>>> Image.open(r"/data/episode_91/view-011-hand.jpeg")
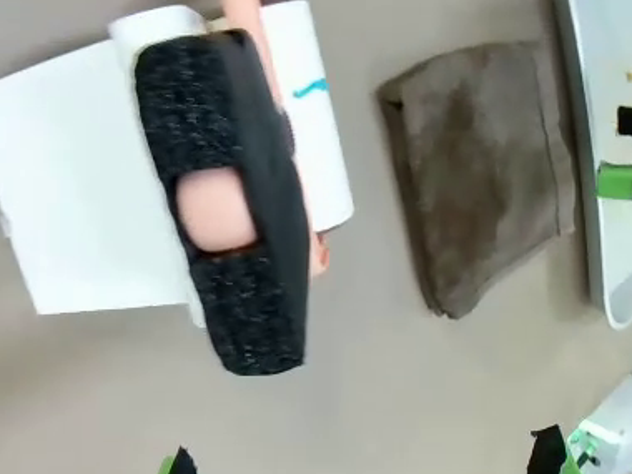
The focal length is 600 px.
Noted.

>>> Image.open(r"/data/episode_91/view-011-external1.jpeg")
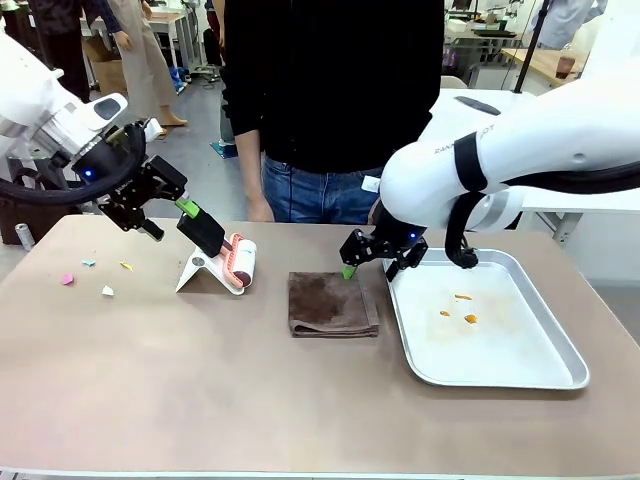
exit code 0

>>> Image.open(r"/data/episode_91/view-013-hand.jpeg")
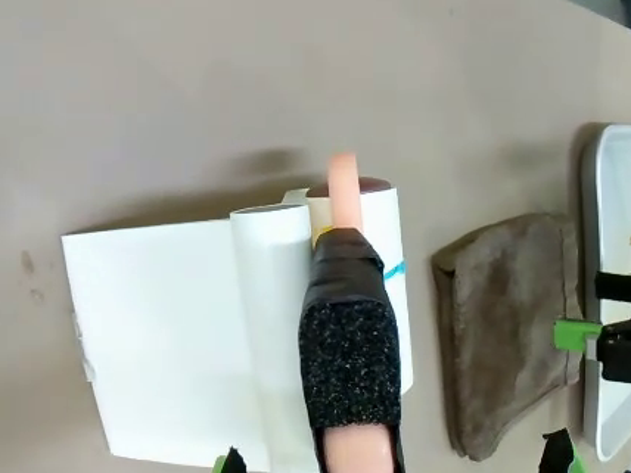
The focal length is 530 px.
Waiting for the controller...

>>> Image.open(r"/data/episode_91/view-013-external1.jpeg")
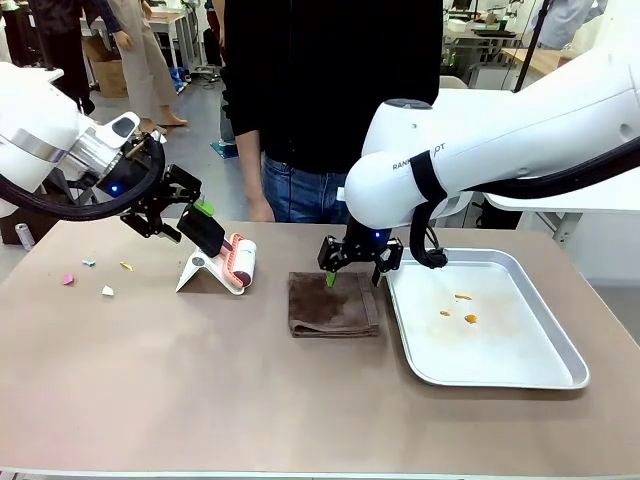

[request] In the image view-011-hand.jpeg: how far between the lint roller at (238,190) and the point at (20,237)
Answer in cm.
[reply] 15.2cm
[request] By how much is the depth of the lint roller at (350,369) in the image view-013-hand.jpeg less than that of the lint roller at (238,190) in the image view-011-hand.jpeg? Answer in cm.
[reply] 2.3cm
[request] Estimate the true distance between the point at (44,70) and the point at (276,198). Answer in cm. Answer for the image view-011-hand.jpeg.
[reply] 12.5cm
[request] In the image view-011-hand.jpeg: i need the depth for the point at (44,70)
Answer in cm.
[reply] 20.6cm
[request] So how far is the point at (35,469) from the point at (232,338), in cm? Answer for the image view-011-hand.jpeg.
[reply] 18.5cm
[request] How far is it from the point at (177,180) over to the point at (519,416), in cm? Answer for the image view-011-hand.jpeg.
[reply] 45.5cm
